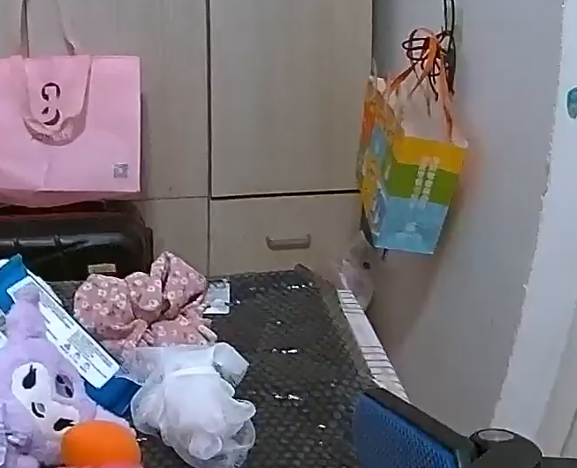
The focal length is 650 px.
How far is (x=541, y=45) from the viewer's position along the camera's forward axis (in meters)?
0.776

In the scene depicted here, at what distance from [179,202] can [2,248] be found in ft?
1.321

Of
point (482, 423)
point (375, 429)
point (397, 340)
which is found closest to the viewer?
point (375, 429)

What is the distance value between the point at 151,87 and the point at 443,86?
0.559 metres

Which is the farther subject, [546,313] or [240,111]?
[240,111]

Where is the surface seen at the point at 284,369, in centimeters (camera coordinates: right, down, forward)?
(-0.2, 9.7, 47.3)

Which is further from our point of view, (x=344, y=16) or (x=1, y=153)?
(x=344, y=16)

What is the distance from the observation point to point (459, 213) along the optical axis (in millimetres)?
1030

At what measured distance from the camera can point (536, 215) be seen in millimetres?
813

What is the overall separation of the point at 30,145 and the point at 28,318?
0.805 metres

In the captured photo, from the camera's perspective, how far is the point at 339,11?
1294 millimetres

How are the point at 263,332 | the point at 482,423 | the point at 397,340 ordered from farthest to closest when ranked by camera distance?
the point at 397,340 → the point at 482,423 → the point at 263,332

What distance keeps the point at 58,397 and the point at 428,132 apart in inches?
30.35

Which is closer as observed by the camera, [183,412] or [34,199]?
[183,412]

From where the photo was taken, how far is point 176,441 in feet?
1.168

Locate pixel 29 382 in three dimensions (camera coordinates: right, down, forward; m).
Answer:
(-0.141, 0.083, 0.338)

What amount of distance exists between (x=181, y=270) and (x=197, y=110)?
844mm

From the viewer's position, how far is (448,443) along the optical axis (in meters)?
0.100

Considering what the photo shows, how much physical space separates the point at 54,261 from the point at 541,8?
84.6 cm

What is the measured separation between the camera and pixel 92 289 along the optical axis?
1.503 ft

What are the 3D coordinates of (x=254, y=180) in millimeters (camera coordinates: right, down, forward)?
(-68, -110, 1364)

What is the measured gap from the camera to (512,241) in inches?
34.37

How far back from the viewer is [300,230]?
143.5 cm
